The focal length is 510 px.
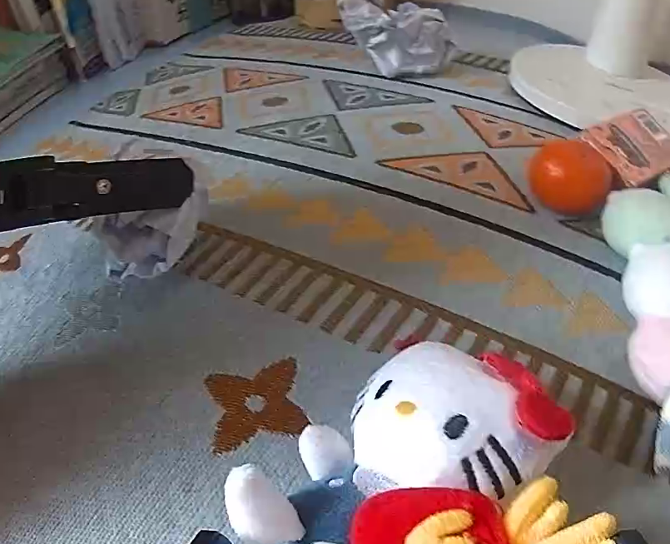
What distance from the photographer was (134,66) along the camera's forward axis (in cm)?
45.7

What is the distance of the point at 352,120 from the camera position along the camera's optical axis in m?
0.307

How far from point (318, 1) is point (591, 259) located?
13.83 inches

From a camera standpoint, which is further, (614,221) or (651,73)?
(651,73)

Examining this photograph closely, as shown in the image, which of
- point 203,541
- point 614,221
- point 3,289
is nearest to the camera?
point 203,541

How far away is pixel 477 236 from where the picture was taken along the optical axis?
0.722 ft

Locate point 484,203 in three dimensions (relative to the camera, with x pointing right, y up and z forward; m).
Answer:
(0.070, 0.035, 0.238)

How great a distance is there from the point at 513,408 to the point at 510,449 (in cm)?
1.1

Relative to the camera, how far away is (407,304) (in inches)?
7.66

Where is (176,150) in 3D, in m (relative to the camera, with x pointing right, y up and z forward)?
(-0.099, 0.079, 0.306)

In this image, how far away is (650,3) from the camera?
0.281 m

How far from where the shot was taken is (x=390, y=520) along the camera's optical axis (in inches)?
3.90

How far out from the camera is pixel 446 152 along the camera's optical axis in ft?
0.895

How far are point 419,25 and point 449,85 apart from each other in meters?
0.049

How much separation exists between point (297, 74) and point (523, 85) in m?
0.163

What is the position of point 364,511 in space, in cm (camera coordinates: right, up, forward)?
(0.5, -5.1, 10.2)

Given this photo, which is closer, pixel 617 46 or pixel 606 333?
pixel 606 333

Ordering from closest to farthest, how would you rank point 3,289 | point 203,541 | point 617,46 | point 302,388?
1. point 203,541
2. point 302,388
3. point 3,289
4. point 617,46

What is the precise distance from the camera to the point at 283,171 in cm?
27.1

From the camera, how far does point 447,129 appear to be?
29.2cm

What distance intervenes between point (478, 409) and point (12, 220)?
0.133 meters

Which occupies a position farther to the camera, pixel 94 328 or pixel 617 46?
pixel 617 46

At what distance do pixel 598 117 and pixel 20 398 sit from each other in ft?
1.090
